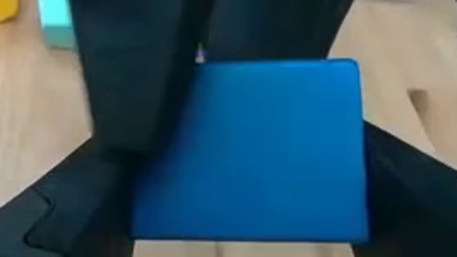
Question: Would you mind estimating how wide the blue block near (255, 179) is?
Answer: 3.2 cm.

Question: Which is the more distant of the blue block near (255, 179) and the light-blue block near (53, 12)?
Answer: The light-blue block.

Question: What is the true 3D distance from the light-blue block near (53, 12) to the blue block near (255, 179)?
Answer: 21.7 cm.

